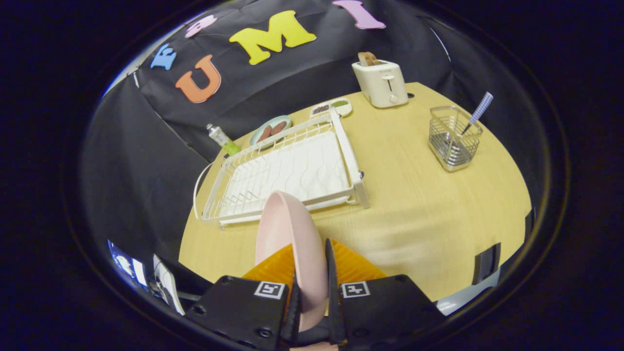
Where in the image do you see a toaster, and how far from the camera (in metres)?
(381, 82), 0.331 metres

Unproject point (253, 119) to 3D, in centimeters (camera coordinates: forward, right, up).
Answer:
(76.8, -35.0, 38.3)

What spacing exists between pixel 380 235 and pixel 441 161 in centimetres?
20.6

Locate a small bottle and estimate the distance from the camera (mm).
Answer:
[223, 139], 553 mm

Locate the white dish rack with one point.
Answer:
(293, 170)

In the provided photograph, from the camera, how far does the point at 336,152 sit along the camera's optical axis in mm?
378

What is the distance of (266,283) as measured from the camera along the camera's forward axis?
64mm

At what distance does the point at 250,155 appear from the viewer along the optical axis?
23.12 inches

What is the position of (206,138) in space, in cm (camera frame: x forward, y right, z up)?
(79.9, -70.9, 30.6)

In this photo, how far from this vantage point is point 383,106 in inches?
16.01

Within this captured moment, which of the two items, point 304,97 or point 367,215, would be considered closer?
point 367,215

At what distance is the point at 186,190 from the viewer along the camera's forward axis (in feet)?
2.437

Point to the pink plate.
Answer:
[287, 233]

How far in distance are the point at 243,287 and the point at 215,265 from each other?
44.3 cm

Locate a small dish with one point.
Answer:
(336,106)

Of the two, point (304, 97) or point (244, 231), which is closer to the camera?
point (244, 231)

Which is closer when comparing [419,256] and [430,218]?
[419,256]

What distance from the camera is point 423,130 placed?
1.026ft

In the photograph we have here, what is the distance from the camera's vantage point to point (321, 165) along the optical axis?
372mm

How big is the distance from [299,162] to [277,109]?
1.691 ft

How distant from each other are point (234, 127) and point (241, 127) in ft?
0.159

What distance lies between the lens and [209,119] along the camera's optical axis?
70.1 cm

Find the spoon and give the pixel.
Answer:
[478, 112]
